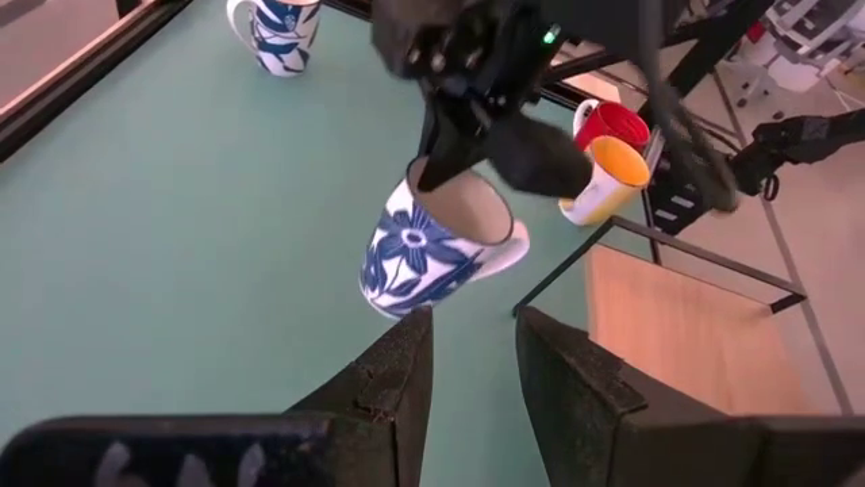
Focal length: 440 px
The blue-rimmed mug at (449, 238) measures 0.080 metres across.
Lengthwise, the blue-rimmed mug at (449, 238) comes in at around 0.113 metres.
Between the blue-rimmed mug at (449, 238) and the wooden board at (692, 332), the one lying at greater depth is the wooden board.
